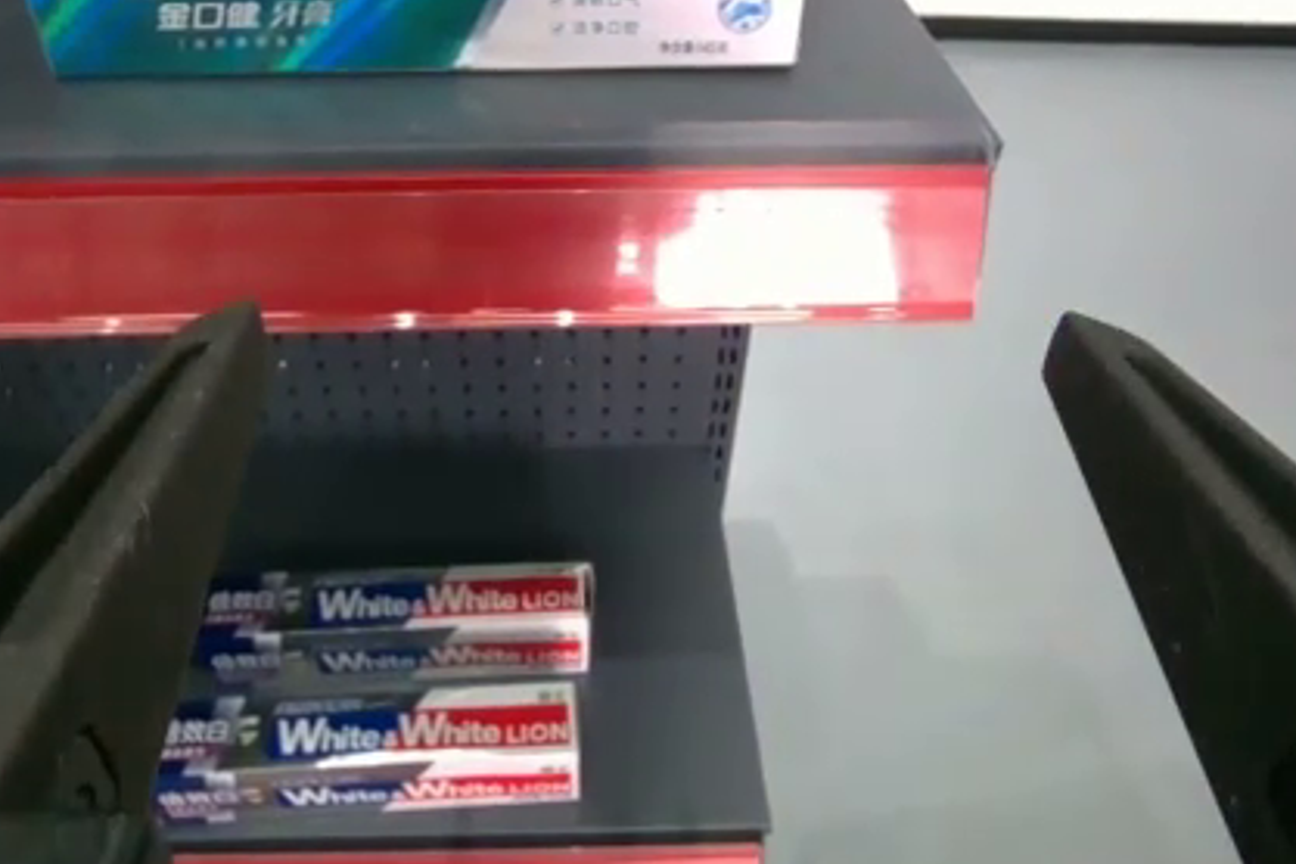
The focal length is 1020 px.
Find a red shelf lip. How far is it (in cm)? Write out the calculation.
Position in the image: (82, 256)
Edges: (295, 175), (297, 328)
Size in the image = sqrt((297 - 295)^2 + (328 - 175)^2) = 153 px
Actual size: about 4.0 cm
Depth = focal length * actual size / size in the image = 1020 * 4.0 / 153 = 26.7 cm
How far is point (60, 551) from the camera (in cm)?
8.5
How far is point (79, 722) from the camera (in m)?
0.076
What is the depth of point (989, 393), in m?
1.771
